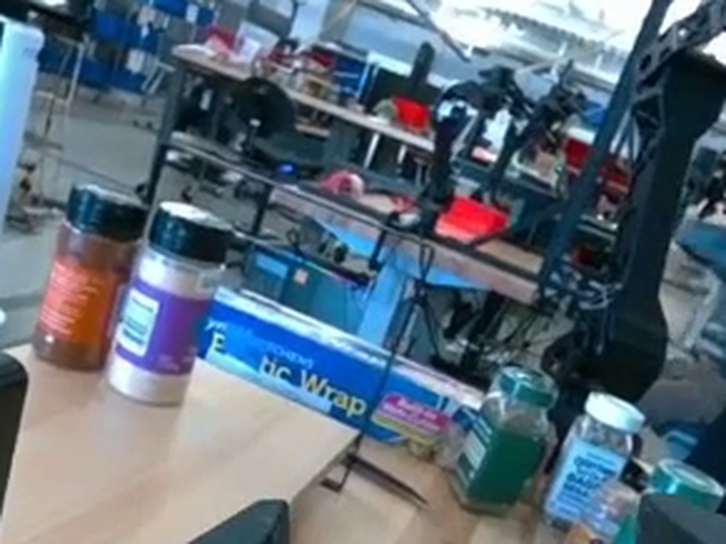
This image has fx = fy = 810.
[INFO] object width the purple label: 43 mm
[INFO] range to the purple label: 452 mm
